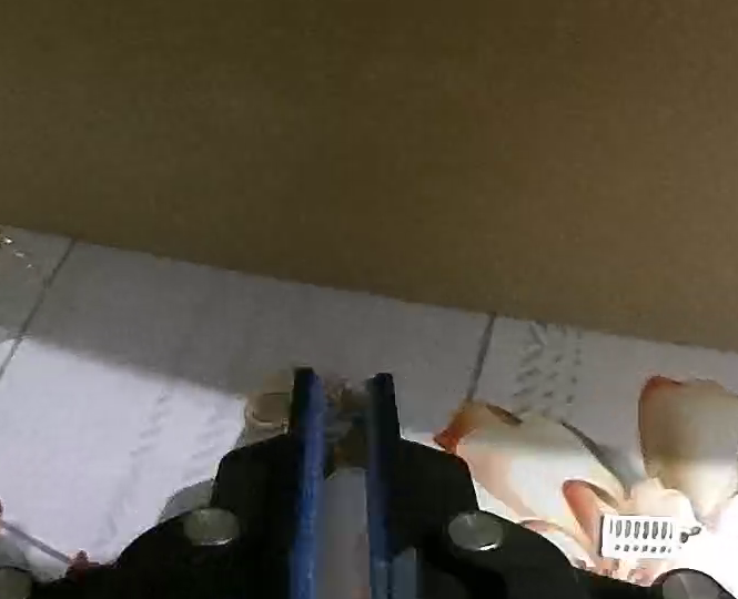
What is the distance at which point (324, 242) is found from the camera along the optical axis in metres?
0.142

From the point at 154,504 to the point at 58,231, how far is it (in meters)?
0.079

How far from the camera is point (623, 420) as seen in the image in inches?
5.33

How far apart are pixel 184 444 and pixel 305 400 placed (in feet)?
0.146

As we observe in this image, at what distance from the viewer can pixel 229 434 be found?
0.140 m

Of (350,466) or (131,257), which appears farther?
(131,257)

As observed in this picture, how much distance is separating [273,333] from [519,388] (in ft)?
0.181

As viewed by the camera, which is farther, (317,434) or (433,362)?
(433,362)

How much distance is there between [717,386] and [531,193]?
0.217 feet

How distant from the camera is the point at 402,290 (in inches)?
5.90

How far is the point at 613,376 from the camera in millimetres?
141

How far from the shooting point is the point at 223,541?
3.13 inches

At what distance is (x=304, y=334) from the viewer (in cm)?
15.1

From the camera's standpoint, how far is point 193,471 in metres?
0.136

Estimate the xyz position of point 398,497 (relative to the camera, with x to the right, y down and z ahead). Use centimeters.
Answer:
(0.4, 2.7, 9.0)

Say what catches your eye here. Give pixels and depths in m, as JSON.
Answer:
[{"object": "small white barcode tag", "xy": [644, 535], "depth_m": 0.122}]

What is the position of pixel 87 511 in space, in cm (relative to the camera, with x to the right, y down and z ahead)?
(-6.0, 4.7, 13.3)

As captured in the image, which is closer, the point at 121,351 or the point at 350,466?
the point at 350,466
